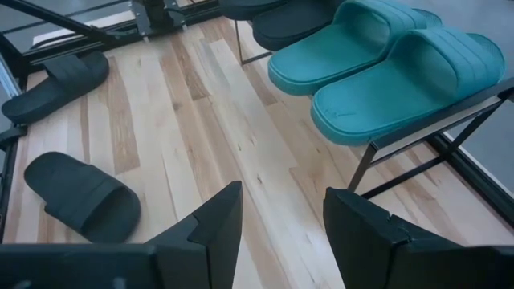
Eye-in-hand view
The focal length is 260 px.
The sideways and vertical offset from the gripper's axis to the black slide seen at x=91, y=201 is 10.3 in to the left and 6.3 in down.
